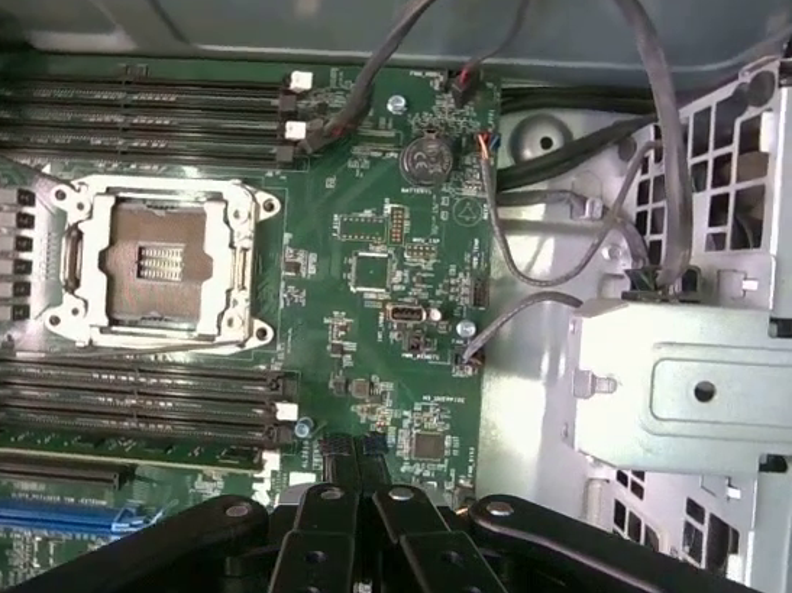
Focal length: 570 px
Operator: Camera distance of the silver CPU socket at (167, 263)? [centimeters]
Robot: 25.2
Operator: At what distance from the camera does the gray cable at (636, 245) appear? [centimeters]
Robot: 23.9
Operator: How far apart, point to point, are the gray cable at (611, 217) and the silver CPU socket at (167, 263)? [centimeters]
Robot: 18.7
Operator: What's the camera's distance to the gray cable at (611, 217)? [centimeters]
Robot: 22.8
